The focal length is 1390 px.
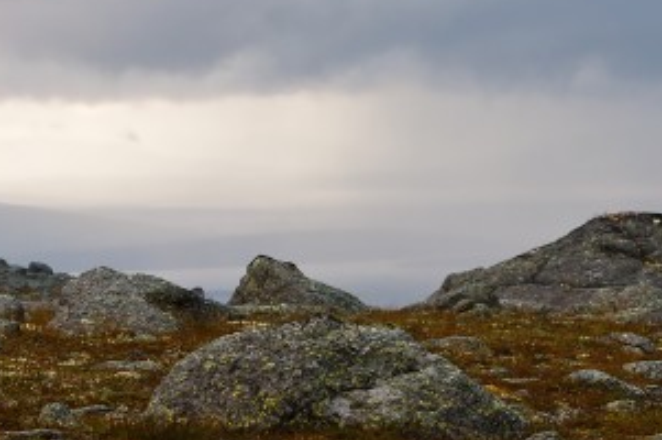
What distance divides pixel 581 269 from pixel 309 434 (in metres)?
43.2

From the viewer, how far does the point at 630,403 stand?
129 ft

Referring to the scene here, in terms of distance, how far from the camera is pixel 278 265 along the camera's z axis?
73122mm

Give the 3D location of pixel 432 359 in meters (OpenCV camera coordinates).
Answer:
(2.62, 3.58, 36.11)

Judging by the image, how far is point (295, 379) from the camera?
114 ft

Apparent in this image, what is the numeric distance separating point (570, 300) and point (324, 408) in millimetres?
38259

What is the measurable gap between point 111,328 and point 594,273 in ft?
96.1

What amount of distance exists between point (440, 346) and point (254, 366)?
16.1 meters

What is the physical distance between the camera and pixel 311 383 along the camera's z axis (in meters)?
34.9

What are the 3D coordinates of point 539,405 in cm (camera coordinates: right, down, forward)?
(588, 520, 3941)

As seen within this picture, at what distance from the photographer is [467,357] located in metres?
47.9

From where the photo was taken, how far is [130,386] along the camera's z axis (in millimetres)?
40791

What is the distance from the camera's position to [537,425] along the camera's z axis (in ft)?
117

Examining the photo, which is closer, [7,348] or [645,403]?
[645,403]

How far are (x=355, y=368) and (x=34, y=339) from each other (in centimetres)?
2000

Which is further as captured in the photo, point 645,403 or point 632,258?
point 632,258

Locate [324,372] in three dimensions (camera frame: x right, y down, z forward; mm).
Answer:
(-152, 3802, 35218)

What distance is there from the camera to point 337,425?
3386cm

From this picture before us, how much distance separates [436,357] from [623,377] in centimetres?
1031

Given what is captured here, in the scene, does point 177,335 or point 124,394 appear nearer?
point 124,394

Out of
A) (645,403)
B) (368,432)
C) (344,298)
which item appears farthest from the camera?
(344,298)

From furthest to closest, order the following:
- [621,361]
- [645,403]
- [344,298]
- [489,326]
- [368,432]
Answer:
[344,298]
[489,326]
[621,361]
[645,403]
[368,432]

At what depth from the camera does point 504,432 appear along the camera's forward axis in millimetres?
34284
